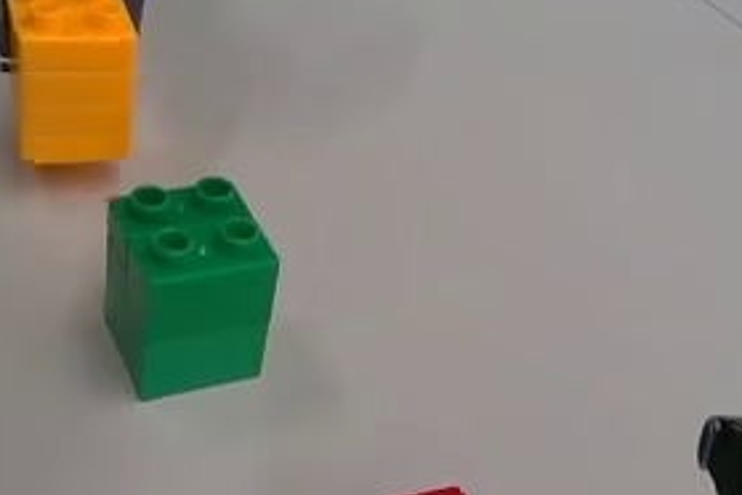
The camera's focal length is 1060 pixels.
Hey, how wide's the green cube (centimetres)? No need to be exact. -> 4cm.
how far away is the green cube from the camera in this shot
Give it in centimetres. No need to be exact. -> 23cm.
